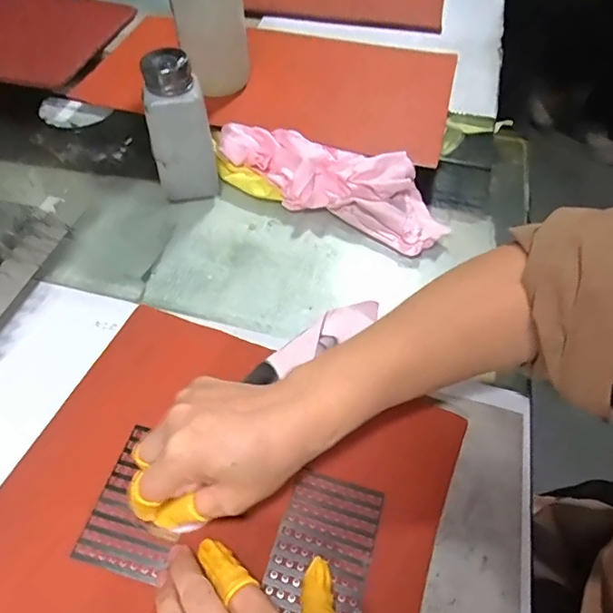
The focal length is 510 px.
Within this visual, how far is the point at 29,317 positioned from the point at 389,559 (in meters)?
0.325

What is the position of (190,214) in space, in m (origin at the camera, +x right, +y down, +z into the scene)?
(-0.113, -0.090, 0.494)

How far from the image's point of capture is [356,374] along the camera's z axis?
0.960 ft

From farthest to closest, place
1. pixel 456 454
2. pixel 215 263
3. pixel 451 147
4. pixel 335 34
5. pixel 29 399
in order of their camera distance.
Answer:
pixel 335 34
pixel 451 147
pixel 215 263
pixel 29 399
pixel 456 454

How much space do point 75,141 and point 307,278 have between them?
31.5 centimetres

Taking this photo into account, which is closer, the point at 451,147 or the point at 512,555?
the point at 512,555

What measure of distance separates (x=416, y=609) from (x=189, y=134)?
39.4cm

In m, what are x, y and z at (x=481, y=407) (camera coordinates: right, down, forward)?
(0.125, 0.072, 0.363)

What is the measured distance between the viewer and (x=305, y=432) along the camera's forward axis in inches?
10.97

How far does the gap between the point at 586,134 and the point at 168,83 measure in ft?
5.987

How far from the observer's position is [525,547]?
1.019 feet

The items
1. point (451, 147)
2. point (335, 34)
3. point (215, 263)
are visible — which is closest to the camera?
point (215, 263)

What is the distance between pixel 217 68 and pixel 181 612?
0.499 m

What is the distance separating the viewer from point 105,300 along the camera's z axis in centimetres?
41.8

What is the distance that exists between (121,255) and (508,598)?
394 millimetres

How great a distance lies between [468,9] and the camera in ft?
2.144

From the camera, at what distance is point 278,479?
0.276 m

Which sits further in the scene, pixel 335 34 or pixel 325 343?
pixel 335 34

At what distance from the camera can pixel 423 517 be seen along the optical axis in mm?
316

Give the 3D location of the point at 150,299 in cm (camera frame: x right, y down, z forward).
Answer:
(-13.2, -0.6, 42.6)

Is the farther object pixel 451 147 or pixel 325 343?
pixel 451 147

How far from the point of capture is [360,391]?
288 millimetres

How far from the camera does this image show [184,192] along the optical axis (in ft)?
1.597
